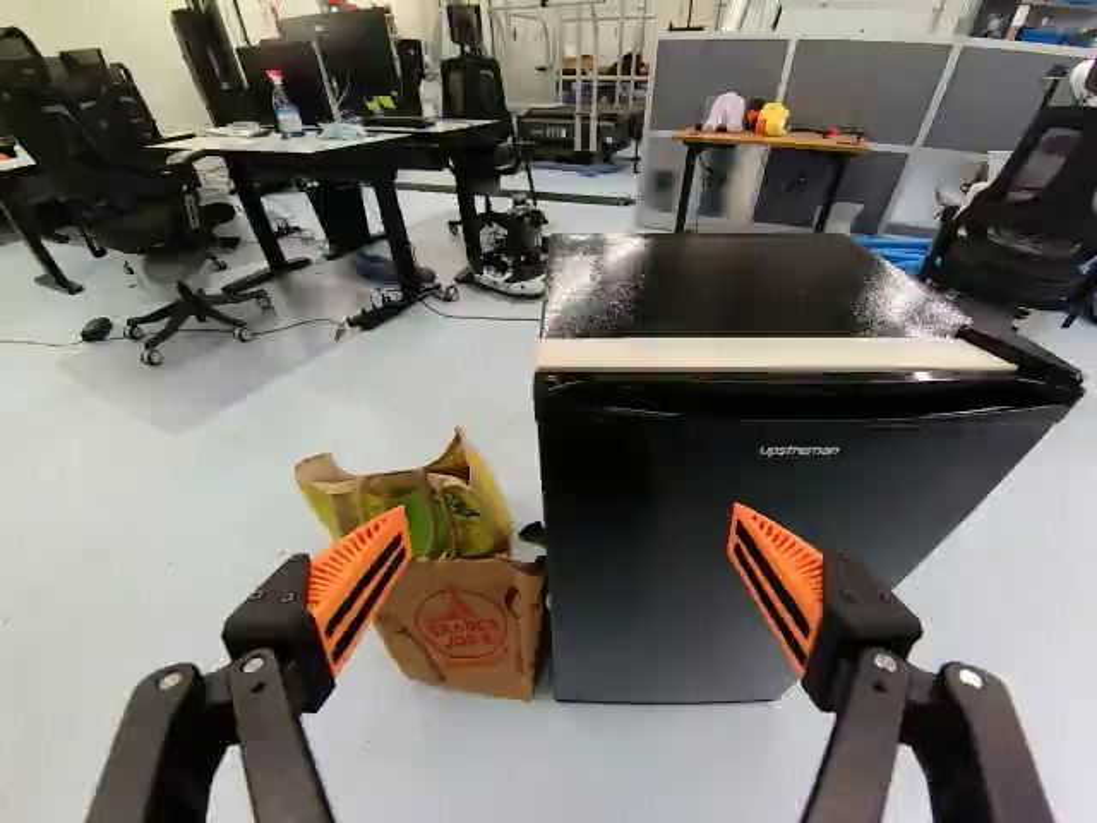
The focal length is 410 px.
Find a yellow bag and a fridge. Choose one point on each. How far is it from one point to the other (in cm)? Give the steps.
Yellow bag: pixel (335, 491), depth ≈ 92.1 cm
Fridge: pixel (712, 455), depth ≈ 35.9 cm
Gap across the image ≈ 66.2 cm
Depth gap = 92.1 − 35.9 = 56.2 cm
Distance = √(gap across the image² + depth gap²) = √(66.2² + 56.2²) = 86.8 cm
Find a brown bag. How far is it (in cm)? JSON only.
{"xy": [460, 633], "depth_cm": 76.7}
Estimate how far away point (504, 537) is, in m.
1.04
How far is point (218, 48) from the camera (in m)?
2.94
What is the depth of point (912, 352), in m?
0.36
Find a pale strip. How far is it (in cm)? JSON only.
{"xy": [772, 355], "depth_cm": 34.9}
